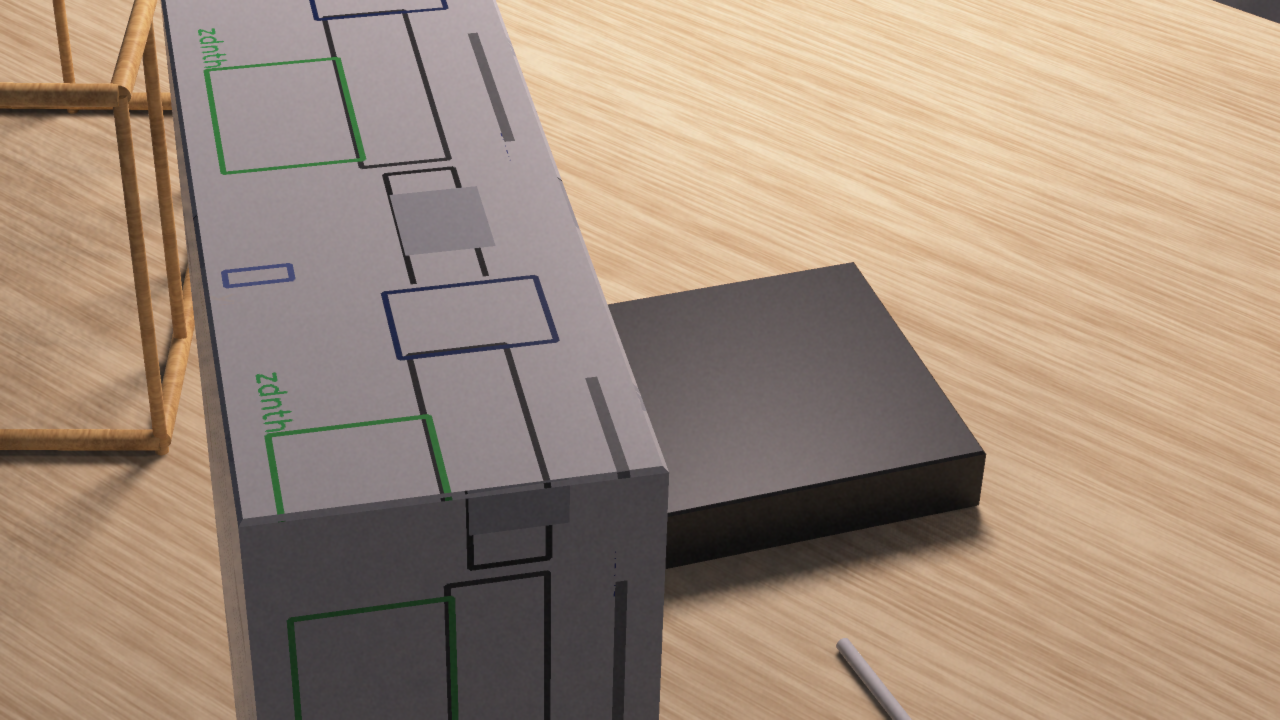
Estimate depth: pixel (423, 128). Close to 42.9 centimetres.
i need the depth for pixel (831, 521) Roughly 68.1 centimetres from the viewpoint.
Is pixel (644, 269) less than 60 centimetres out from the lens? No
How far back from the lens is pixel (551, 318)? 38.5 centimetres, roughly.
What's the z-distance of pixel (692, 422) from the camera? Depth: 69.1 centimetres.
From the camera, how far is pixel (877, 78)? About 88.6 centimetres.
Not the pixel distance, the real one: how far is pixel (644, 269) from pixel (877, 78)? My estimate is 15.0 centimetres.
